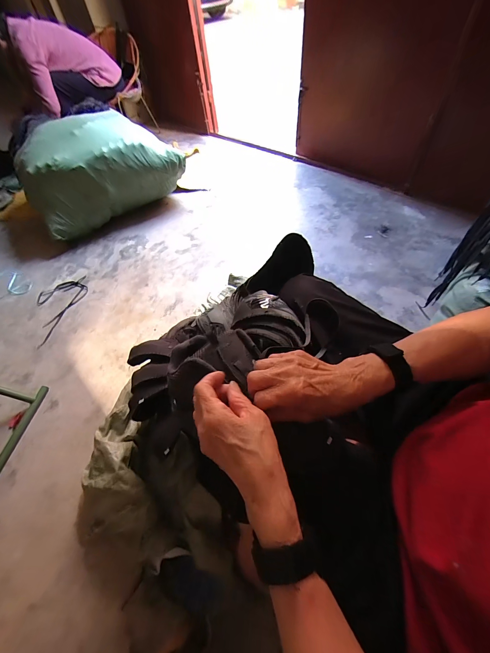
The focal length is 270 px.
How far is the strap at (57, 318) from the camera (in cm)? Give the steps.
Endpoints: (87, 289), (37, 348)
Actual span ~ 32.8 cm
Span in the image = sqrt((87 - 37)**2 + (348 - 289)**2) = 77 px
Depth = focal length * actual span / span in the image = 270 * 32.8 / 77 = 115.0 cm
